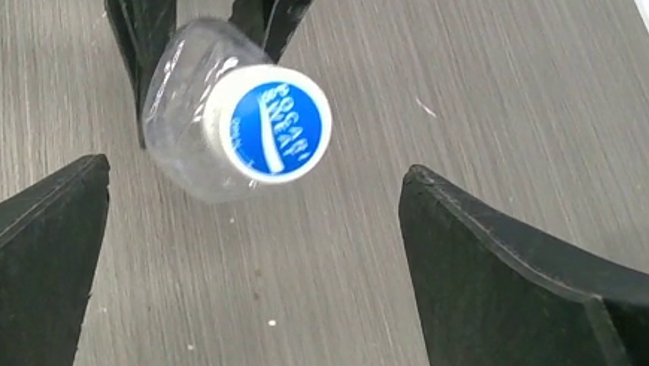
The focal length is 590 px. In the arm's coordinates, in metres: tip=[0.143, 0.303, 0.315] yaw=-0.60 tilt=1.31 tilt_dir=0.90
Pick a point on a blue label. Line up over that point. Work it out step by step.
Blue label: at (278, 120)
Going straight down, the gripper lands at: (251, 171)
Gap right in the image ≈ 0.004 m
Gap up in the image ≈ 0.011 m
Image right, in the arm's axes = (cos(yaw), sin(yaw)) = (cos(-0.60), sin(-0.60)) = (0.825, -0.565)
Image up, in the arm's axes = (-sin(yaw), cos(yaw)) = (0.565, 0.825)
Move = gap right × image right + gap up × image up = 0.004 × (0.825, -0.565) + 0.011 × (0.565, 0.825) = (0.010, 0.007) m
New position = tip + move = (0.143, 0.303) + (0.010, 0.007) = (0.153, 0.310) m
Distance to move = √(0.010² + 0.007²) = 0.012 m
Already lined up (within 0.02 m)? 0.012 < 0.02, so yes
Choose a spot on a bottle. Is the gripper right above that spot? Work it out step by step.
Bottle: at (237, 124)
Going straight down, the gripper lands at: (251, 171)
Gap right in the image ≈ -0.005 m
Gap up in the image ≈ 0.010 m
Image right, in the arm's axes = (cos(yaw), sin(yaw)) = (cos(-0.60), sin(-0.60)) = (0.825, -0.565)
Image up, in the arm's axes = (-sin(yaw), cos(yaw)) = (0.565, 0.825)
Move = gap right × image right + gap up × image up = -0.005 × (0.825, -0.565) + 0.010 × (0.565, 0.825) = (0.002, 0.011) m
New position = tip + move = (0.143, 0.303) + (0.002, 0.011) = (0.145, 0.314) m
Distance to move = √(0.002² + 0.011²) = 0.011 m
Lined up (within 0.02 m)? 0.011 < 0.02, so yes
